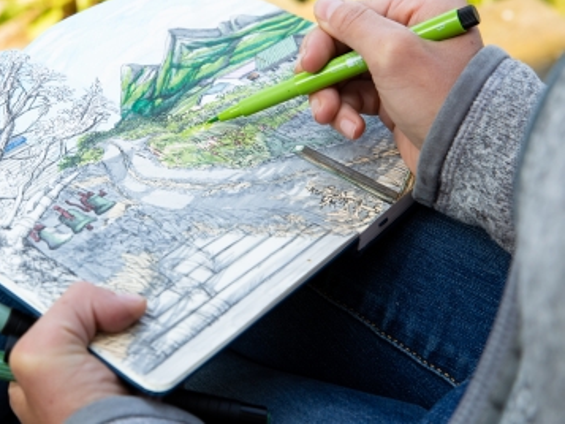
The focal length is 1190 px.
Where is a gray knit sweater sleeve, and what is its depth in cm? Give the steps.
Position in the image: (480, 144)
Edges: (461, 220), (500, 49)
Size in the image = sqrt((500 - 461)^2 + (220 - 49)^2) = 175 px
Actual size: about 7.6 cm
Distance = focal length * actual size / size in the image = 1190 * 7.6 / 175 = 51.7 cm
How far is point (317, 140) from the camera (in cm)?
57.7
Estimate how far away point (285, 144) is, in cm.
56.8
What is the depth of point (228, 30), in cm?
63.3
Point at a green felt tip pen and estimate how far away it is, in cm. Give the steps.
Position in the image: (345, 65)
Edges: (212, 119), (475, 11)
Size in the image = sqrt((475 - 212)^2 + (119 - 11)^2) = 284 px
Actual size: about 13.6 cm
Distance = focal length * actual size / size in the image = 1190 * 13.6 / 284 = 57.0 cm
